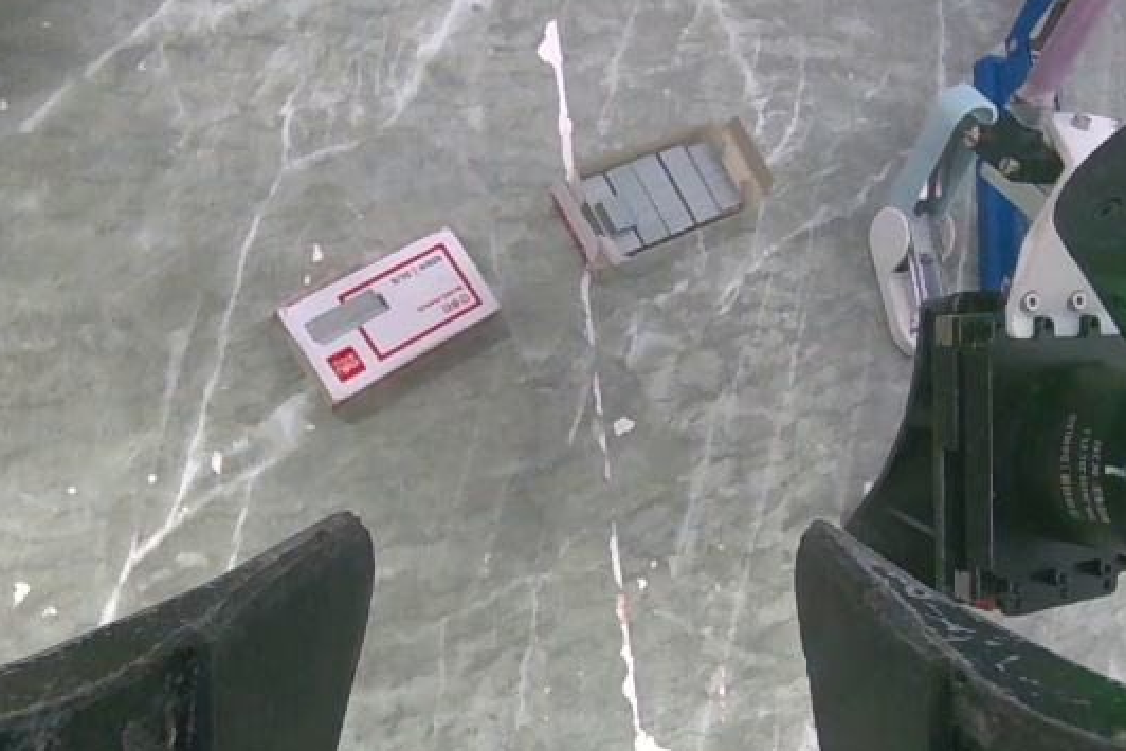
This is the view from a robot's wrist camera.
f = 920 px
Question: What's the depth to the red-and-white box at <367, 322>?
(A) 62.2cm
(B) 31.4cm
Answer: (B)

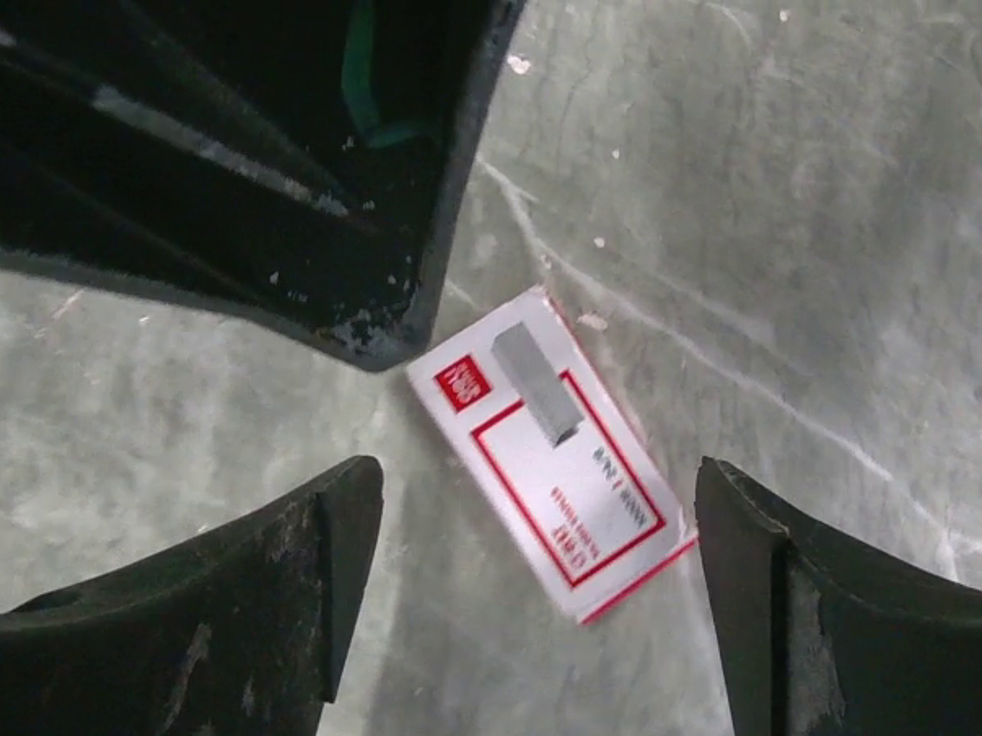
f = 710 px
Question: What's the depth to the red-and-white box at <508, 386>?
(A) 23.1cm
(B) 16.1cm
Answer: (B)

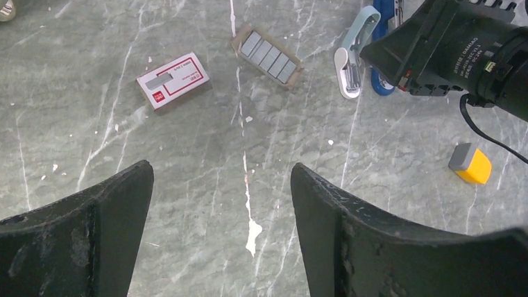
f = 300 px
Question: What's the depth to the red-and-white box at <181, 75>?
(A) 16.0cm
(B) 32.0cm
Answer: (B)

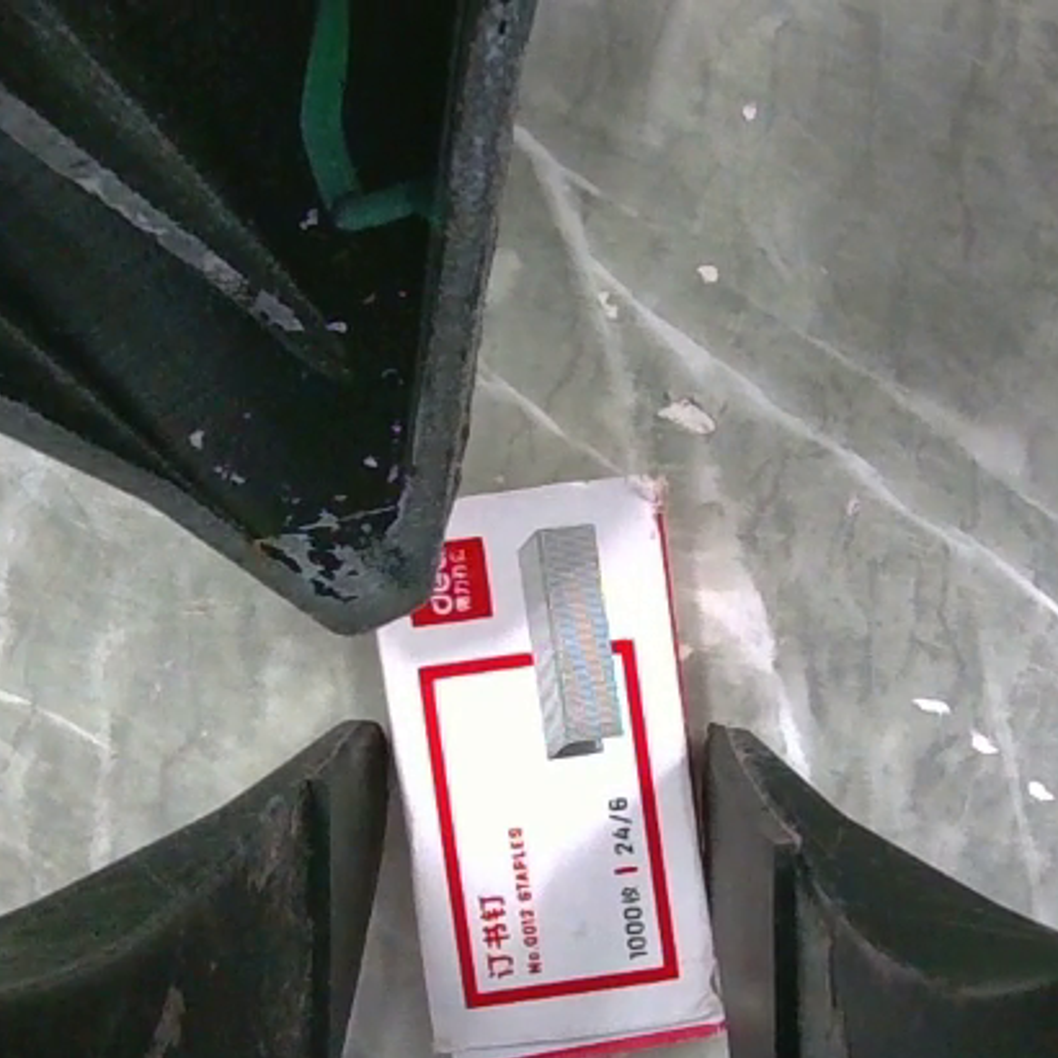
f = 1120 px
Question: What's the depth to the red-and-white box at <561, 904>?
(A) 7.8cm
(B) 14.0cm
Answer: (B)

